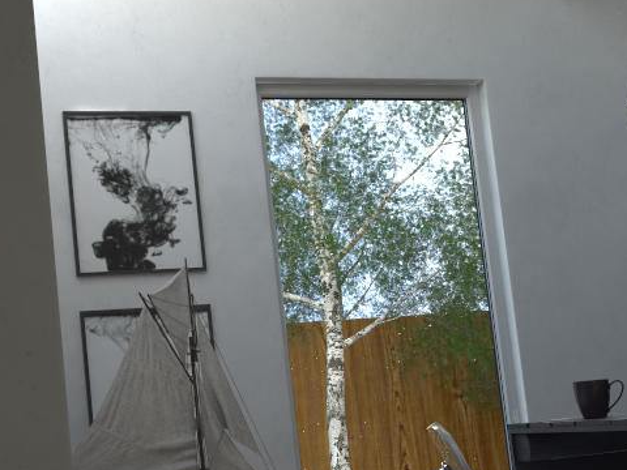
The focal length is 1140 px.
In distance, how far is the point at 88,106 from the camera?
3.99 meters

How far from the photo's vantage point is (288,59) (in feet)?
14.2

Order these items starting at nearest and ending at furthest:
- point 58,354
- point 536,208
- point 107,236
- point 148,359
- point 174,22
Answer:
point 58,354 → point 148,359 → point 107,236 → point 174,22 → point 536,208

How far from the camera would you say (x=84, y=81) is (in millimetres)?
3997

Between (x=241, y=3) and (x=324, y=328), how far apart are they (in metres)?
1.25

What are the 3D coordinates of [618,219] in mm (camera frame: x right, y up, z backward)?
(1233, 57, -4813)

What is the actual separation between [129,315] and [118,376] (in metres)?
0.53

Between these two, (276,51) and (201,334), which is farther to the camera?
(276,51)

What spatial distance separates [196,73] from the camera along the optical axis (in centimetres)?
418

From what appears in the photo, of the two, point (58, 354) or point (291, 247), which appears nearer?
point (58, 354)

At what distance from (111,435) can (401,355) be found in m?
1.42

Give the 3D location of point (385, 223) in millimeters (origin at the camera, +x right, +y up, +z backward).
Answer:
(275, 41, -4483)

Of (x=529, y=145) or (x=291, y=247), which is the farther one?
(x=529, y=145)

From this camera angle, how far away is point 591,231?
15.6 feet

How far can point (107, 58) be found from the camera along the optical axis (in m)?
4.05

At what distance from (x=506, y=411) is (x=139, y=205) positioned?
166cm

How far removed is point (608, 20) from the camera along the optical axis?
16.3 ft

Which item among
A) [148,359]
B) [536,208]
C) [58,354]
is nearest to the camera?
[58,354]

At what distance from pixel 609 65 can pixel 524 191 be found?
72cm

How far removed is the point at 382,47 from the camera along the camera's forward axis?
451 cm

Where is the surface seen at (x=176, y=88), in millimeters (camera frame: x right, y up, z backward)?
(-492, 531, -4136)

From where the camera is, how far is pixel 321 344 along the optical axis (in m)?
4.29

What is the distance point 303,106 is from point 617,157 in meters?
1.36
